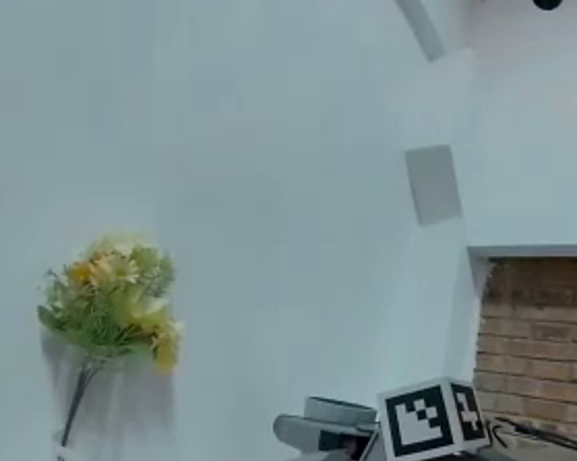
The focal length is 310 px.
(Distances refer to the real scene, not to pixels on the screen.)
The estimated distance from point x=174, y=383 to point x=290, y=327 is 22 centimetres.
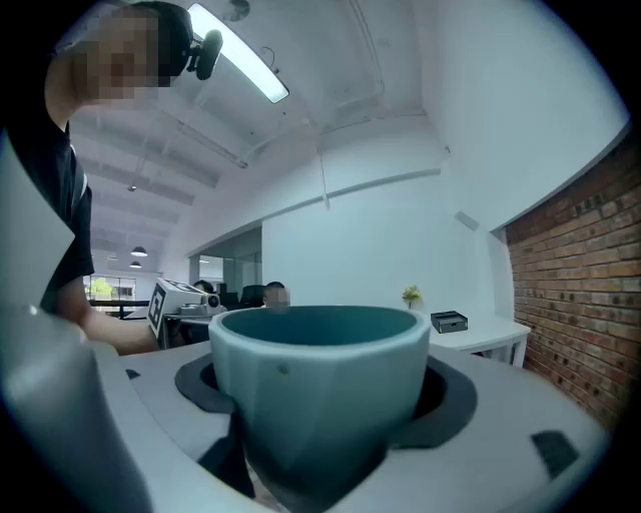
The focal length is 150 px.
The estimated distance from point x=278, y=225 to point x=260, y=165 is 126 centimetres.
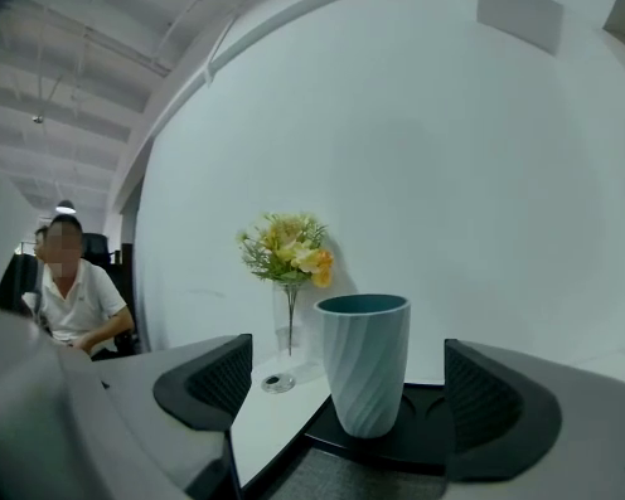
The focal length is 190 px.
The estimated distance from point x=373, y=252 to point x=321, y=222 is 13 centimetres.
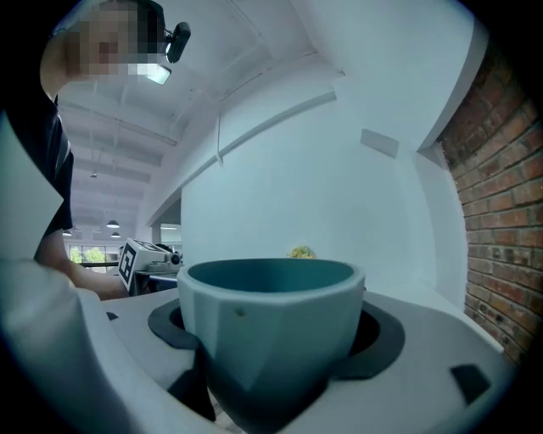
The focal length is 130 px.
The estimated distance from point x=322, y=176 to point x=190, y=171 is 173 centimetres.
